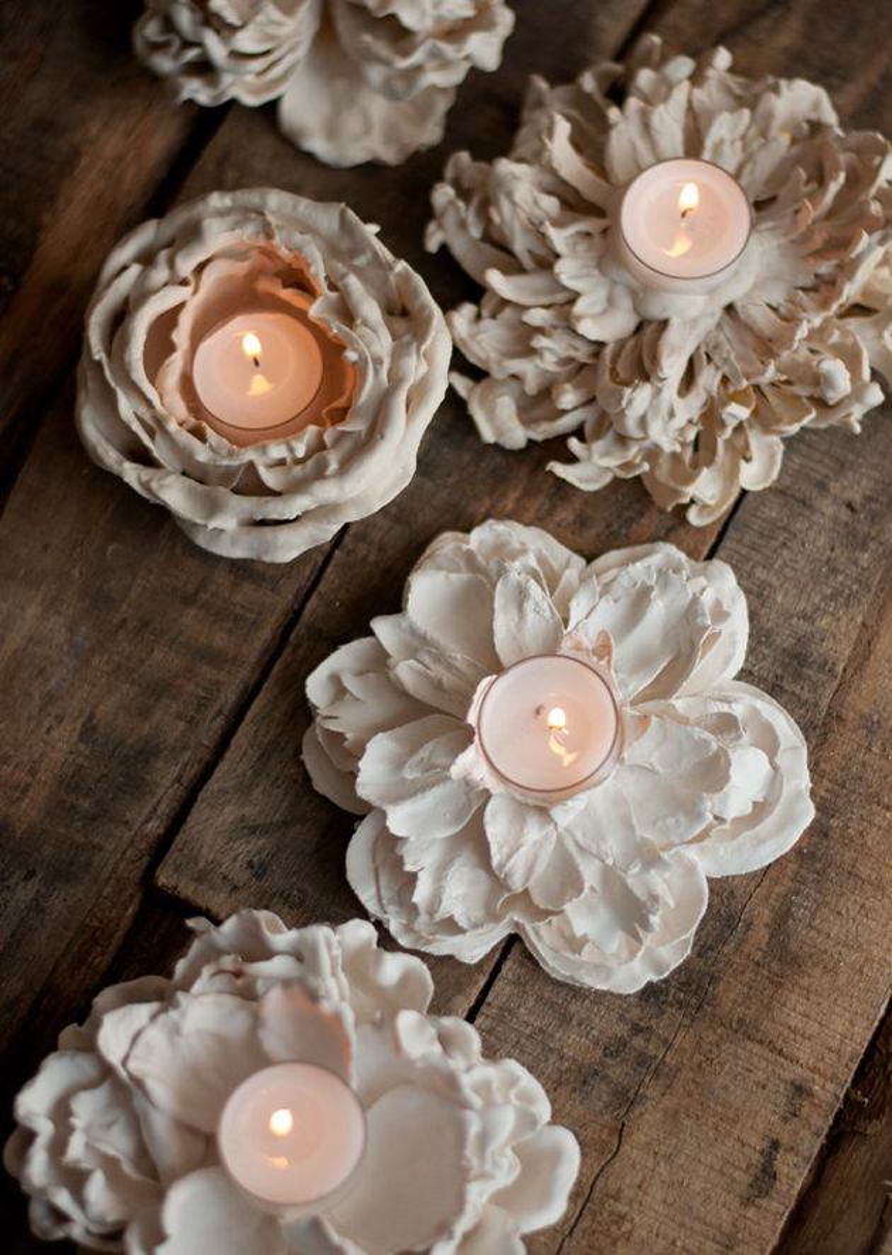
(1) The tealight candle seen at (292, 1135) — how wide is it in reality (mm)?
Solution: 39 millimetres.
(2) Say the depth of the tealight candle seen at (292, 1135). [mm]
Solution: 610 millimetres.
